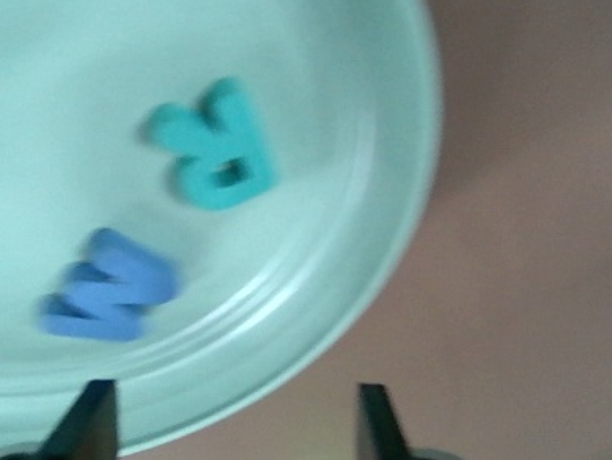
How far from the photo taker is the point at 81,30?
13.3cm

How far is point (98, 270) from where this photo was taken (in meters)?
0.17

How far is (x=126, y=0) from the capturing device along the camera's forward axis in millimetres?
132

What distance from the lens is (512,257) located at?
0.806ft

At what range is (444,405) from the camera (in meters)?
0.31

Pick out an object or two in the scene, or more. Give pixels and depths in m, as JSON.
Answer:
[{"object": "blue letter", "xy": [110, 284], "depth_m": 0.176}]

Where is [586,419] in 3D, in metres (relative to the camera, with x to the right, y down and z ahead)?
(0.164, 0.111, 0.371)

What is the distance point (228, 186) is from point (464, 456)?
259mm

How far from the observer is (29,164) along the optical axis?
151mm

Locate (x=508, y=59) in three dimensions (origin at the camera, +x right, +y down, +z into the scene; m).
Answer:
(0.060, -0.051, 0.181)

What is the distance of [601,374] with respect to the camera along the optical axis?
0.34 m

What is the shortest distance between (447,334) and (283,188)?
12.5 cm

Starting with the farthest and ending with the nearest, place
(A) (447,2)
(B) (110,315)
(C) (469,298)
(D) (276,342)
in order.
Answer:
(C) (469,298) > (D) (276,342) > (B) (110,315) > (A) (447,2)

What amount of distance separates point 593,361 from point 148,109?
0.902 ft

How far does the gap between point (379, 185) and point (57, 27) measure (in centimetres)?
9.3

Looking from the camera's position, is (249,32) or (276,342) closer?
(249,32)

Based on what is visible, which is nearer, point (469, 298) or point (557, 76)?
point (557, 76)

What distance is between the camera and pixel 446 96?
18.3cm
